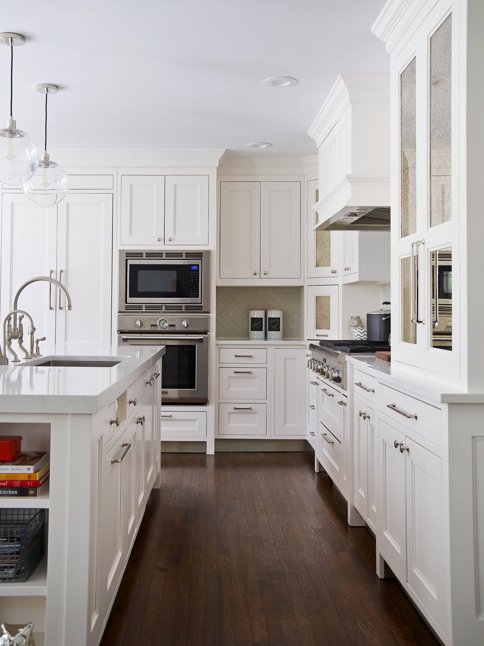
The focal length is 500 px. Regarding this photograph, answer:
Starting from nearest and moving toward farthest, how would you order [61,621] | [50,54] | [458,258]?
1. [61,621]
2. [458,258]
3. [50,54]

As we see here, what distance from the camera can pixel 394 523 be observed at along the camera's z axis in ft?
6.31

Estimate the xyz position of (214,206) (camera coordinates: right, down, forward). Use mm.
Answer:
(-232, -973, 4188)

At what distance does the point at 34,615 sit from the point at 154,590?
671 mm

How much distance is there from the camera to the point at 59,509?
1.33 m

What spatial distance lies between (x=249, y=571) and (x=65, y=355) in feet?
4.55

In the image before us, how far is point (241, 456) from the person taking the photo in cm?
415

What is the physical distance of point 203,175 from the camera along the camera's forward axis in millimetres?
4215

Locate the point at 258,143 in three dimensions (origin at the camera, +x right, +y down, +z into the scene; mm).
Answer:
(130, -1429, 4016)

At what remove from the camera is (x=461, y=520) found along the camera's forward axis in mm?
1435

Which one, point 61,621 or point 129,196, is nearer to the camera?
point 61,621

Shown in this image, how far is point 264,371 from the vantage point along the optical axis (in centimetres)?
422

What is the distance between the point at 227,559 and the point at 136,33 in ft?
8.29

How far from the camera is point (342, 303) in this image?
4043 mm

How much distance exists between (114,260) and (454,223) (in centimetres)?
313

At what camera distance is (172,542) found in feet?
8.08

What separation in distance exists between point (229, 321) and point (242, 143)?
1.65 m

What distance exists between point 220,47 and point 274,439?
2.97 m

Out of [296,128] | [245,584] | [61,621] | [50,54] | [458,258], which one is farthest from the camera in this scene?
[296,128]

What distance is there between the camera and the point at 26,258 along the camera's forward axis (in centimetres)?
420

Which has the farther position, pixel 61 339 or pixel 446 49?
pixel 61 339

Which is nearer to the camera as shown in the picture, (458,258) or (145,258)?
(458,258)

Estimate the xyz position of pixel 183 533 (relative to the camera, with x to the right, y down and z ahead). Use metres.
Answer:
(-0.30, 1.07, 2.57)
